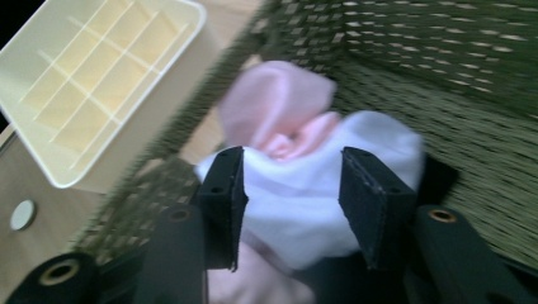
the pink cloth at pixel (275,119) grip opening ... 7 centimeters
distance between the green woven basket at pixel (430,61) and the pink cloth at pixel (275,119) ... 13 centimeters
